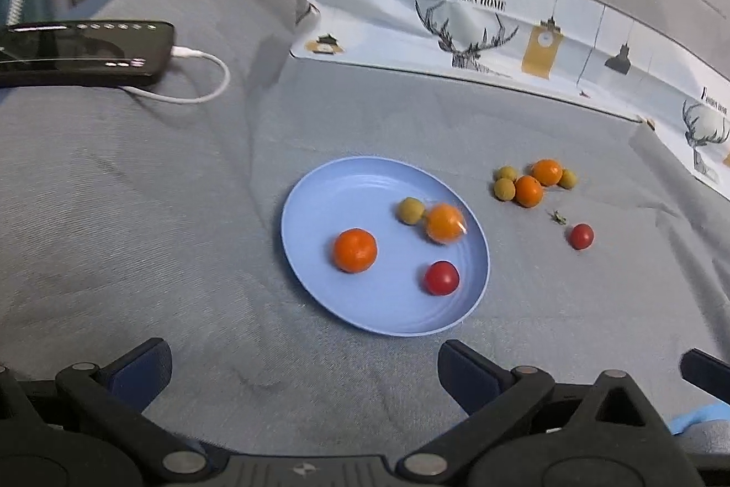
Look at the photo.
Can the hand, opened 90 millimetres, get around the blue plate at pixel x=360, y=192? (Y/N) N
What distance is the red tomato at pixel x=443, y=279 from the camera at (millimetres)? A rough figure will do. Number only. 345
